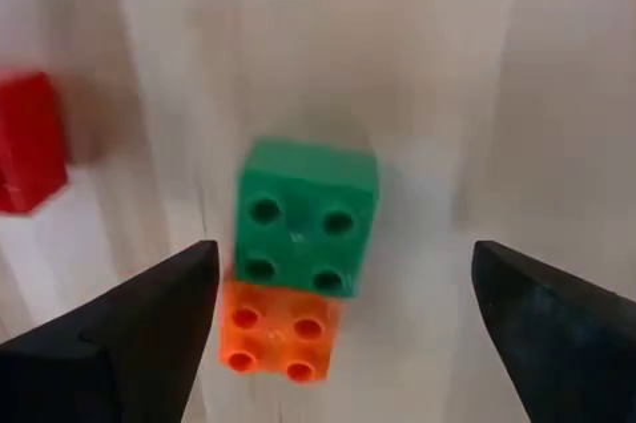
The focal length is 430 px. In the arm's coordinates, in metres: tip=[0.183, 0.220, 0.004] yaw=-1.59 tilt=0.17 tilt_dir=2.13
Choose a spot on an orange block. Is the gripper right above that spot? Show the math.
Orange block: at (280, 321)
Spot straight below the gripper: (351, 262)
Offset right in the image: about -0.017 m
Offset up in the image: about -0.013 m
Image right, in the arm's axes = (cos(yaw), sin(yaw)) = (cos(-1.59), sin(-1.59)) = (-0.019, -1.000)
Image up, in the arm's axes = (-sin(yaw), cos(yaw)) = (1.000, -0.019)
Move = offset right * image right + offset up * image up = -0.017 * (-0.019, -1.000) + (-0.013) * (1.000, -0.019) = (-0.013, 0.017) m
Goal = tip + move = (0.183, 0.220) + (-0.013, 0.017) = (0.170, 0.237) m
Distance to move = sqrt((-0.013)^2 + 0.017^2) = 0.021 m
Lined up (within 0.02 m)? 0.021 >= 0.02, so no
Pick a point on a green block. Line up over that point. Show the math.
Green block: at (306, 185)
Spot straight below the gripper: (351, 262)
Offset right in the image: about -0.009 m
Offset up in the image: about 0.025 m
Image right, in the arm's axes = (cos(yaw), sin(yaw)) = (cos(-1.59), sin(-1.59)) = (-0.019, -1.000)
Image up, in the arm's axes = (-sin(yaw), cos(yaw)) = (1.000, -0.019)
Move = offset right * image right + offset up * image up = -0.009 * (-0.019, -1.000) + 0.025 * (1.000, -0.019) = (0.025, 0.009) m
Goal = tip + move = (0.183, 0.220) + (0.025, 0.009) = (0.208, 0.229) m
Distance to move = sqrt(0.025^2 + 0.009^2) = 0.027 m
Lined up to begin with (within 0.02 m)? 0.027 >= 0.02, so no
